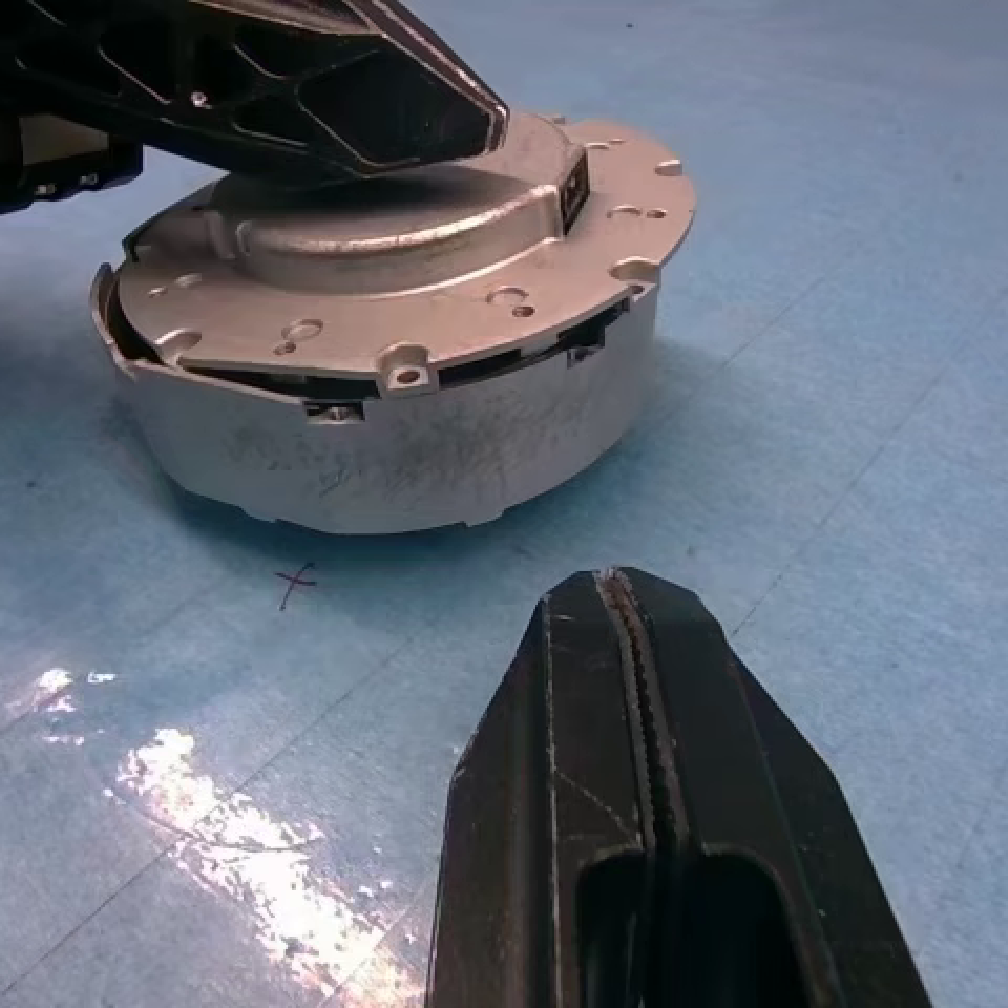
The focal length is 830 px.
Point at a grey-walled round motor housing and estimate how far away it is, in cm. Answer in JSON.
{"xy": [406, 351], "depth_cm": 10.8}
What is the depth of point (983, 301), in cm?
18.9
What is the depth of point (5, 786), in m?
0.109
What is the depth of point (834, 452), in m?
0.153
